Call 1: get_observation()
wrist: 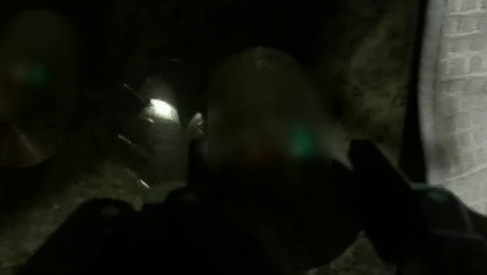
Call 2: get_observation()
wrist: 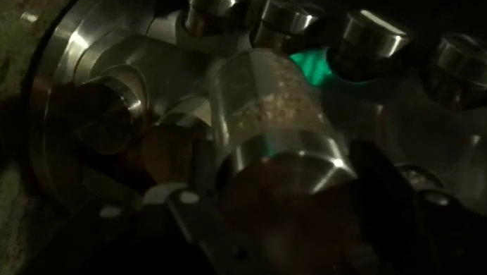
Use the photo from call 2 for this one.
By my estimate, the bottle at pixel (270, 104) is 17.0cm from the camera.
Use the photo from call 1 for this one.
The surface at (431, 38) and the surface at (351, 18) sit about 4.9cm from each other.
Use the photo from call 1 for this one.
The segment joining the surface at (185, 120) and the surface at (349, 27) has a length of 11.2cm.
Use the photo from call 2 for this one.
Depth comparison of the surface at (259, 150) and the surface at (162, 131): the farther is the surface at (162, 131).
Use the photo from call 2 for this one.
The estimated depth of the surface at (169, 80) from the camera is 30.3cm.
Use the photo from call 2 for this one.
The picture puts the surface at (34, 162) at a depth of 33.5cm.
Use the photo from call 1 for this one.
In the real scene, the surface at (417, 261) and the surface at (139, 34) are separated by 21.4cm, point to point.
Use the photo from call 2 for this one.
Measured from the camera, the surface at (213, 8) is 35.2cm away.
